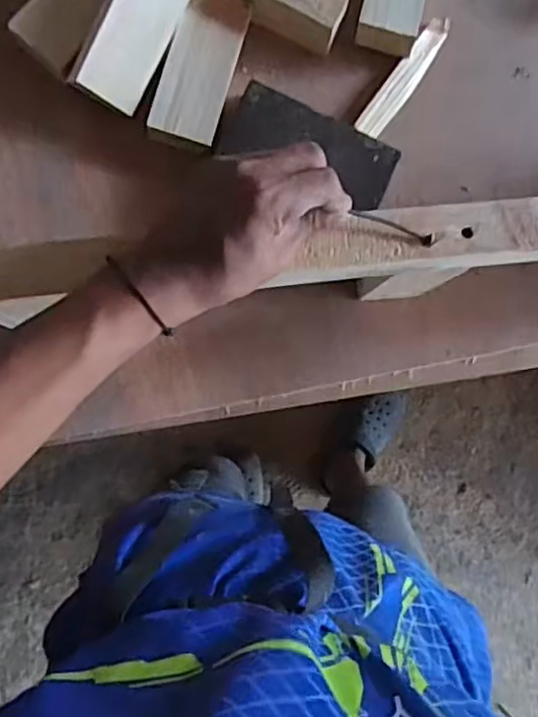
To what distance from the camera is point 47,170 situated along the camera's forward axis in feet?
2.130

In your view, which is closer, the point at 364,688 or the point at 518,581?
the point at 364,688

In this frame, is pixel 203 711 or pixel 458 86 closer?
pixel 203 711

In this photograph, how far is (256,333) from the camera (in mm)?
638

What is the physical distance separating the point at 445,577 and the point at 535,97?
1091 millimetres

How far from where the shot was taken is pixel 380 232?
44.2 centimetres

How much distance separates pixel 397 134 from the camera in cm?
66.4

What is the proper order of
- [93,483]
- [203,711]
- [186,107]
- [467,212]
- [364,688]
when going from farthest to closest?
1. [93,483]
2. [186,107]
3. [467,212]
4. [364,688]
5. [203,711]

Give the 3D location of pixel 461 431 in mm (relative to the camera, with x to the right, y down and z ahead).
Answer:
(435, 165, 1461)

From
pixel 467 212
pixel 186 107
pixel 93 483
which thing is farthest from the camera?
pixel 93 483

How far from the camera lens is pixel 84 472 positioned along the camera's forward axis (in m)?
1.426

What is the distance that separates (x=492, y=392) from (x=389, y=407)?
0.253 meters

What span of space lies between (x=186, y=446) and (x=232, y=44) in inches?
36.59

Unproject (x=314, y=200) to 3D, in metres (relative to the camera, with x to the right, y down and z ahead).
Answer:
(0.026, -0.091, 0.377)

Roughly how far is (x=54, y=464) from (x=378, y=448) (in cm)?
68.6

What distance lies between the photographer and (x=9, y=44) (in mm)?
642

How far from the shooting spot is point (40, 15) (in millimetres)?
606

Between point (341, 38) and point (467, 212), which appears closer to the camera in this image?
point (467, 212)

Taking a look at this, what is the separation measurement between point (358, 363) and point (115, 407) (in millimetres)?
237

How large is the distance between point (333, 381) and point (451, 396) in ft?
2.924

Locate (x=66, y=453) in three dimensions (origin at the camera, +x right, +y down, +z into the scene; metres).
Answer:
(-0.429, 0.202, 1.420)

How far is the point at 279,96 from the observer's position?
620 millimetres

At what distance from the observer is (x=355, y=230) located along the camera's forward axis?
44.0 centimetres
